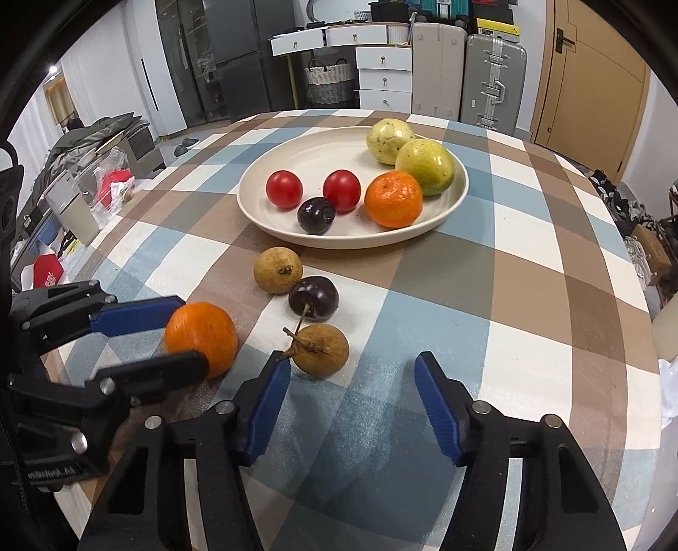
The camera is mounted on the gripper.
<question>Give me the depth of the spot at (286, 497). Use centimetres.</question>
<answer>10.2 centimetres</answer>
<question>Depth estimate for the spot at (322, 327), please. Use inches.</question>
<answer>5.2 inches</answer>
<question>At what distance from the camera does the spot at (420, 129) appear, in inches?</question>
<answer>13.5 inches</answer>
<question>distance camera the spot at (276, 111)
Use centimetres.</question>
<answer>174.3 centimetres</answer>
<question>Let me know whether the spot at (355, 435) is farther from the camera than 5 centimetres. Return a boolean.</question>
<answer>True</answer>
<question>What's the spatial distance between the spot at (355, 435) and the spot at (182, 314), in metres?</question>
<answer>0.113 metres</answer>
